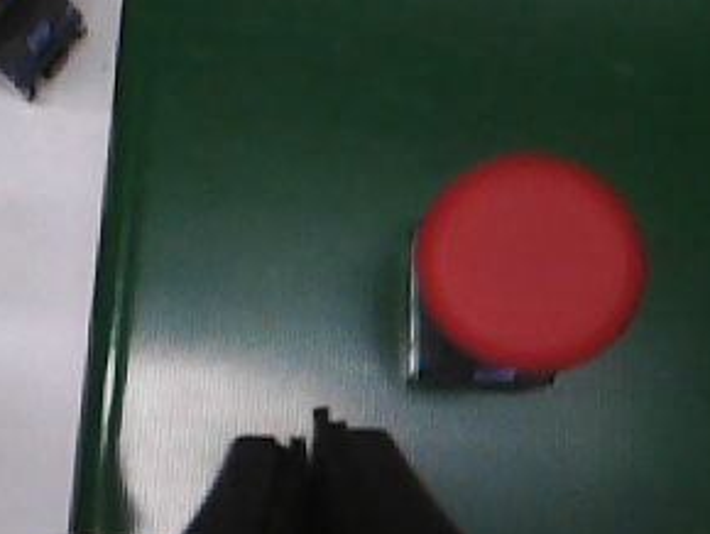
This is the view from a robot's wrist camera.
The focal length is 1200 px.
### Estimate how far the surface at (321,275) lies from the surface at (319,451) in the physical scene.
Roughly 15.3 centimeters.

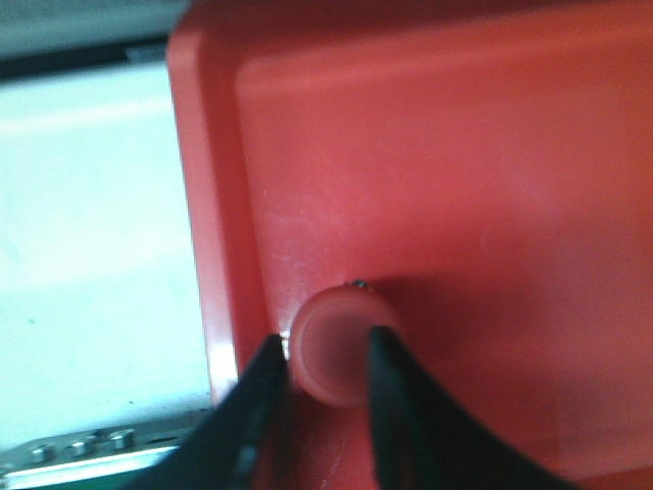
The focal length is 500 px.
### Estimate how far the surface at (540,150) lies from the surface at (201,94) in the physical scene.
Roughly 16.3 centimeters.

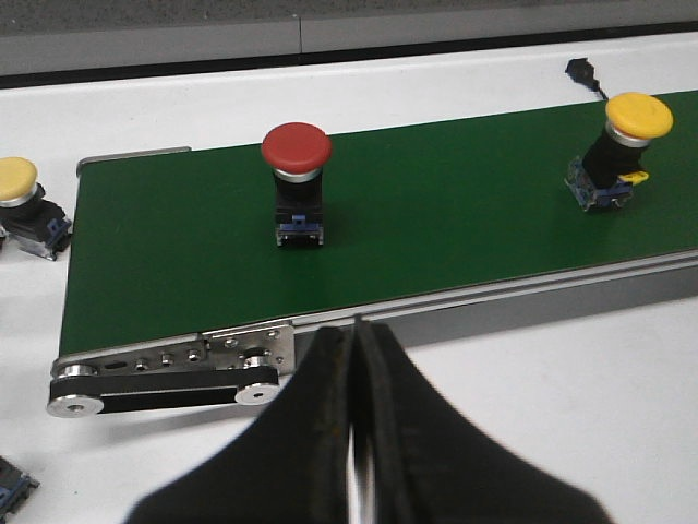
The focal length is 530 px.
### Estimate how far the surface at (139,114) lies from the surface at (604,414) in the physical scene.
Roughly 46.2 centimeters.

